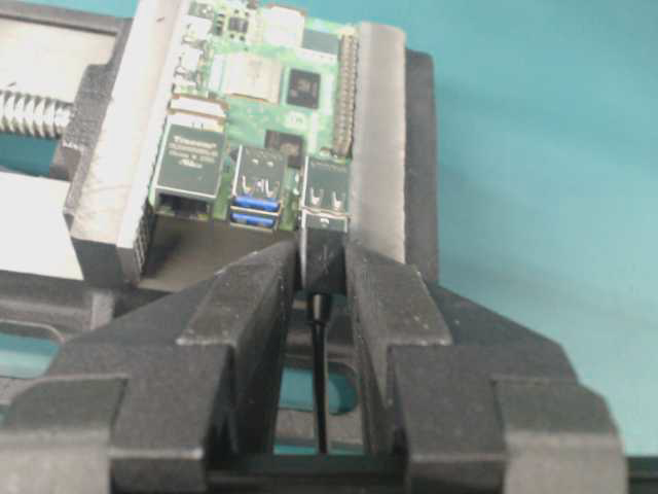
Operator: How far does the camera sit from the green fixed PCB located at 268,83?
[A] 18 cm
[B] 6 cm
[C] 10 cm
[D] 30 cm
Robot: [A] 18 cm
Operator: How far back from the lens is the USB located at 324,258?
[A] 26 cm
[B] 17 cm
[C] 10 cm
[D] 7 cm
Robot: [B] 17 cm
Operator: Give the depth of the spot at 586,469 relative to the camera.
[A] 7 cm
[B] 3 cm
[C] 5 cm
Robot: [A] 7 cm
